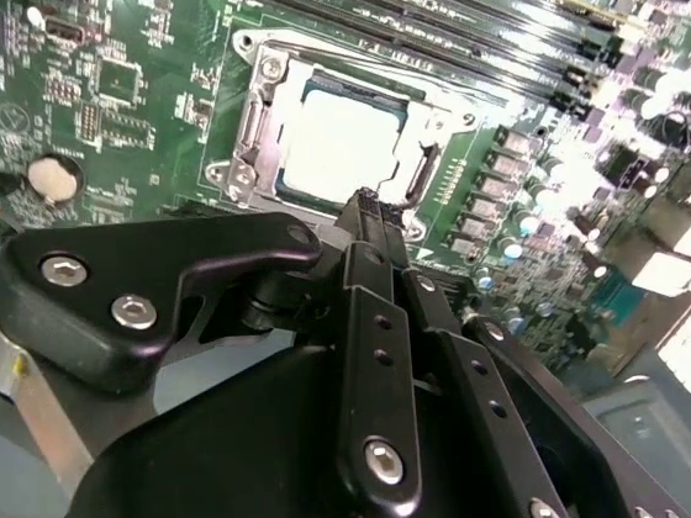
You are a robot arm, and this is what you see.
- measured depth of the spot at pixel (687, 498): 17.7cm
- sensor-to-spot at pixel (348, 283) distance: 10.4cm
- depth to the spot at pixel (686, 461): 18.7cm
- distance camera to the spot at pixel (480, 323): 12.0cm
